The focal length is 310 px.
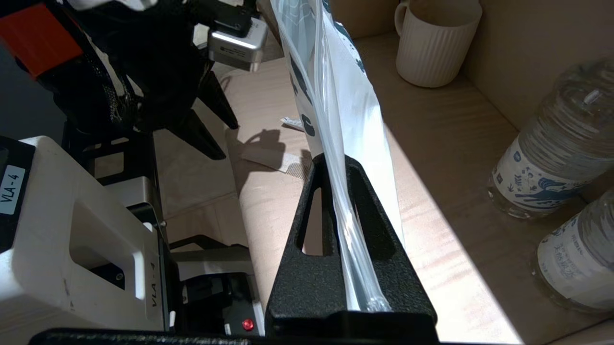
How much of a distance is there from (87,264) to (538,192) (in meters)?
0.532

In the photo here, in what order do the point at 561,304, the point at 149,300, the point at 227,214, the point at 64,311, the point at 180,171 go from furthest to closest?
the point at 180,171, the point at 227,214, the point at 149,300, the point at 561,304, the point at 64,311

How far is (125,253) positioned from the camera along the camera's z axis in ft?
1.232

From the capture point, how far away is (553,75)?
31.9cm

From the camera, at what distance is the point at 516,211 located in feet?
1.012

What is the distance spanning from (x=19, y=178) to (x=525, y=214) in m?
0.435

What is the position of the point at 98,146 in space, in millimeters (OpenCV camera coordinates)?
(-372, -48, 543)

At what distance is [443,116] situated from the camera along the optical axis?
40.8 centimetres

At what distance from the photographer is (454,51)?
387mm

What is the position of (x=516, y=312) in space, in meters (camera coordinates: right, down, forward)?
(0.183, 0.123, 0.271)

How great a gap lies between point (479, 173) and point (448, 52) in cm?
15.7

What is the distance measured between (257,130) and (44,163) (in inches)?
8.97

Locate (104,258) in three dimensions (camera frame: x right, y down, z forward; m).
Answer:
(-0.246, 0.102, 0.369)

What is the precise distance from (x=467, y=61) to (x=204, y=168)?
3.729ft

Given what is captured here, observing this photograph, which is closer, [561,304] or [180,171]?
[561,304]

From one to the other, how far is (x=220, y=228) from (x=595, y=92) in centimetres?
111.4

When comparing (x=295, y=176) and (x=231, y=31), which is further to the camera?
(x=295, y=176)

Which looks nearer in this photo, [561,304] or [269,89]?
[561,304]

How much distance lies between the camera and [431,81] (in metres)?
0.425

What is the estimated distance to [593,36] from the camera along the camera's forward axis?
0.273 metres

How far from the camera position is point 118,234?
1.131 feet

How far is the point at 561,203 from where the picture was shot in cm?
28.8

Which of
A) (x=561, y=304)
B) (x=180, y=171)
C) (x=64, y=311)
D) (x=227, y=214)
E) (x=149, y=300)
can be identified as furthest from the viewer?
(x=180, y=171)
